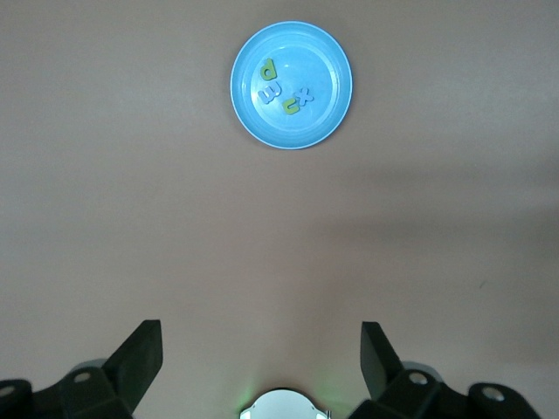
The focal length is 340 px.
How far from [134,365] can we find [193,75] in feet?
1.793

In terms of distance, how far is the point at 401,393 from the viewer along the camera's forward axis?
0.098 metres

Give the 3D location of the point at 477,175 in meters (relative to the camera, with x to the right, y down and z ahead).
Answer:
(0.347, -0.067, 0.599)

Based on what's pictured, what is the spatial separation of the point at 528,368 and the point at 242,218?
25.89 inches

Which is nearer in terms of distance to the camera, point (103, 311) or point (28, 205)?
point (28, 205)

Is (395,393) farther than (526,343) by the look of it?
No

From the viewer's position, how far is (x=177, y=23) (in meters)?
0.556

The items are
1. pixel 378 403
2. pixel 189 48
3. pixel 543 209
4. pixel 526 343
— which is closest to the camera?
pixel 378 403

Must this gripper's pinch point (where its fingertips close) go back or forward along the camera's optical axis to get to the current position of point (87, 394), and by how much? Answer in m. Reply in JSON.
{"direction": "back", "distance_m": 0.068}

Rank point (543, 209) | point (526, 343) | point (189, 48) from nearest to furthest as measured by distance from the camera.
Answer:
point (189, 48) < point (543, 209) < point (526, 343)

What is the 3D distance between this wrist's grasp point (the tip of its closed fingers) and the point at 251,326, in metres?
0.550

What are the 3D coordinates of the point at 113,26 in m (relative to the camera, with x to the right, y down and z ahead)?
(-0.281, -0.312, 0.561)

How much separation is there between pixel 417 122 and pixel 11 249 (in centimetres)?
80.4

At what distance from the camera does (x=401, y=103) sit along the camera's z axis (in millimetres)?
574

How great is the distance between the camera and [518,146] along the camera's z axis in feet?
1.917

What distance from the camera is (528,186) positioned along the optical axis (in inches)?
23.64

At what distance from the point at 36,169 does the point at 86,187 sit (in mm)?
96

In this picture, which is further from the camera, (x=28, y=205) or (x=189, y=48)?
(x=28, y=205)

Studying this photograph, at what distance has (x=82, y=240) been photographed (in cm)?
65.4

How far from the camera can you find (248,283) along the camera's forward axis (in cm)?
66.3

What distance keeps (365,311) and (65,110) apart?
0.670 meters

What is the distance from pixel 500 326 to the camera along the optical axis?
2.190 feet

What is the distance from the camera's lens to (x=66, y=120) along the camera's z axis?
23.61 inches

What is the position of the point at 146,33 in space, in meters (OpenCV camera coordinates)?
(-0.228, -0.301, 0.562)

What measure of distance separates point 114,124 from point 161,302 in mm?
352

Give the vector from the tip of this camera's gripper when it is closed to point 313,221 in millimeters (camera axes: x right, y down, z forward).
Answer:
(67, -47, 464)

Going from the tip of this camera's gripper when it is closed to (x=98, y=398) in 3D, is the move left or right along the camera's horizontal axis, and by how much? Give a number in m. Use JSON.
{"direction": "left", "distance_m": 0.040}
